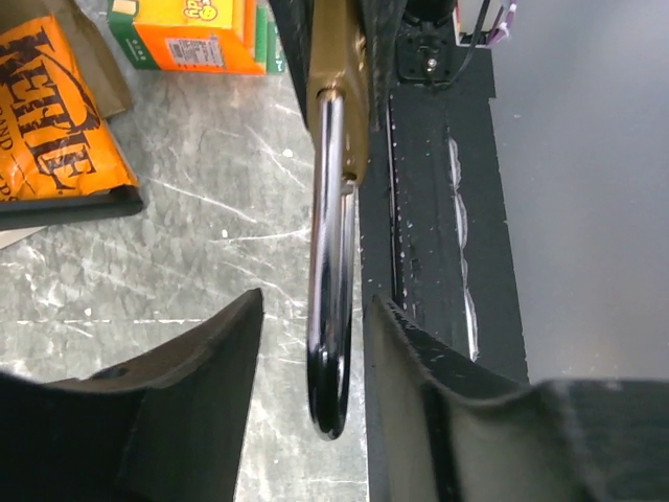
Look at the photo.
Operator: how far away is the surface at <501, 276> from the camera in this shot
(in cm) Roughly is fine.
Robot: 41 centimetres
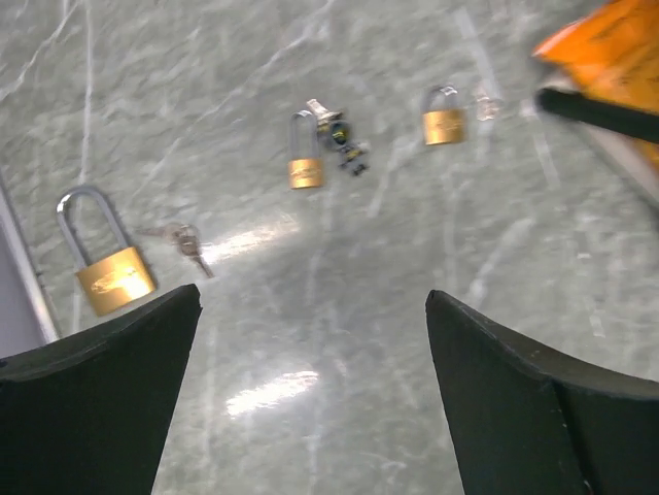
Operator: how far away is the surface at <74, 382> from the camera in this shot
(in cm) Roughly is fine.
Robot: 8 centimetres
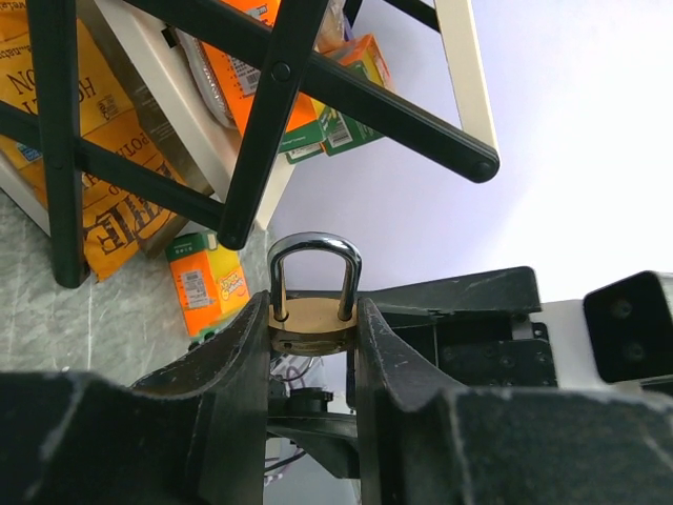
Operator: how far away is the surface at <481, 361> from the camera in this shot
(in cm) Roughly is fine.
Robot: 19 centimetres
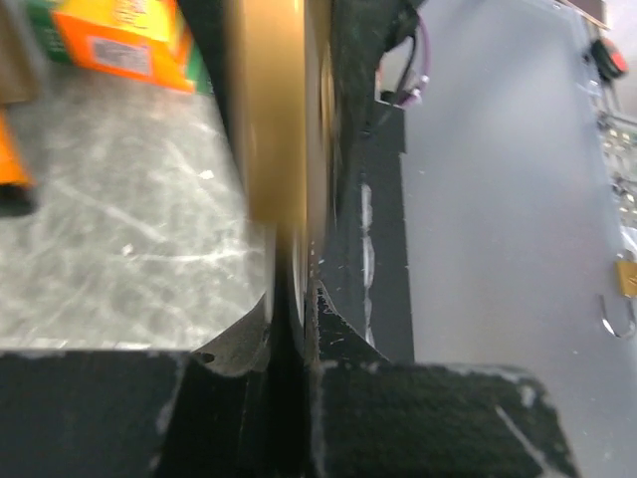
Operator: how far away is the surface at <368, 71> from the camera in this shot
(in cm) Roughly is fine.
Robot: 8 centimetres
